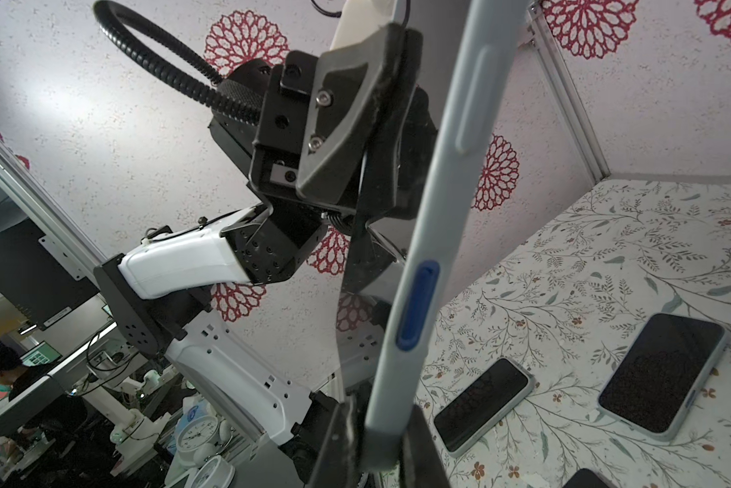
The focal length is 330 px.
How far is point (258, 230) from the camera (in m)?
0.275
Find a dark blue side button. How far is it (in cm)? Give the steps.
Pixel: (415, 306)
Opposite edges: (403, 350), (432, 260)
Apparent size = √((432 - 403)² + (350 - 260)²) = 95 px
True size ≈ 2.0 cm
Distance from the camera = focal length × true size / apparent size = 330 × 2.0 / 95 = 6.9 cm
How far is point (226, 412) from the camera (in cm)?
74.6
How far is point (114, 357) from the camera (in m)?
0.811
